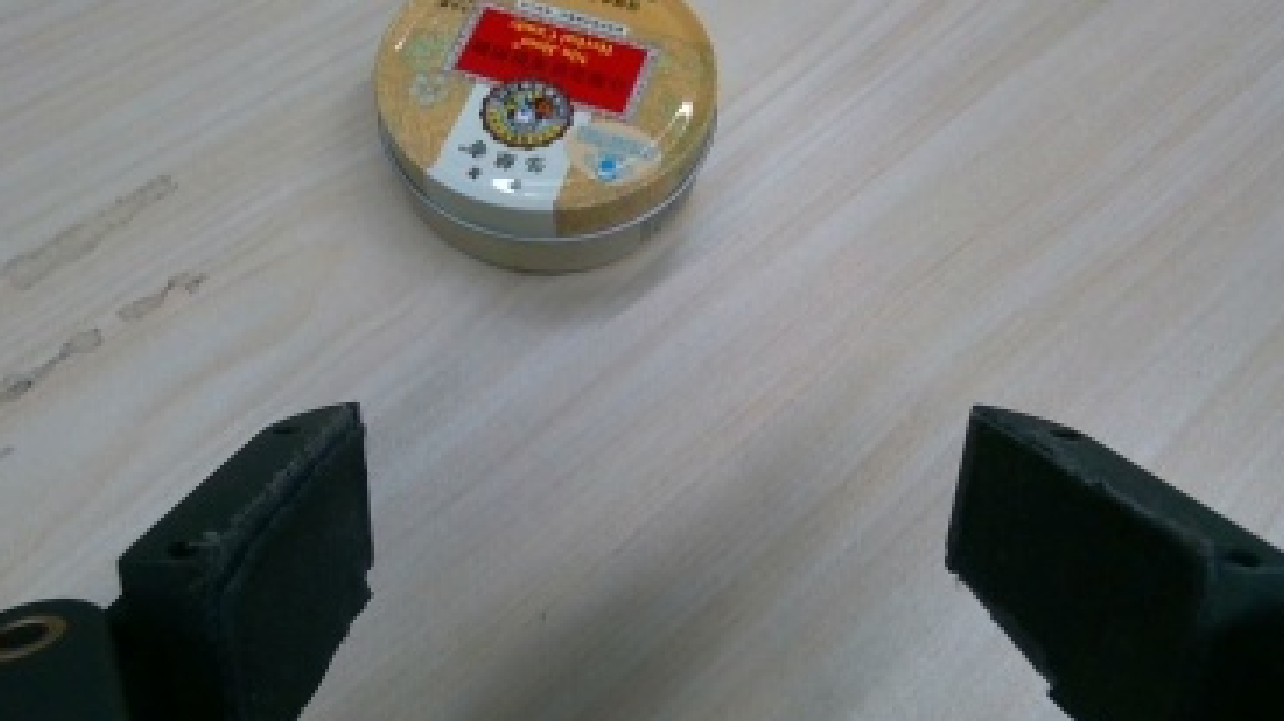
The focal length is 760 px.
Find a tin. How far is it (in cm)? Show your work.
Position in the image: (551, 113)
Opposite edges: (383, 126), (715, 126)
Span in pixels = 715 - 383 = 332 px
Real span: about 6.5 cm
Distance from the camera = focal length * real span / span in pixels = 760 * 6.5 / 332 = 14.9 cm
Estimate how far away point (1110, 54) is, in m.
0.191
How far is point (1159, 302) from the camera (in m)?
0.165
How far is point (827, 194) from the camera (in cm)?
17.3
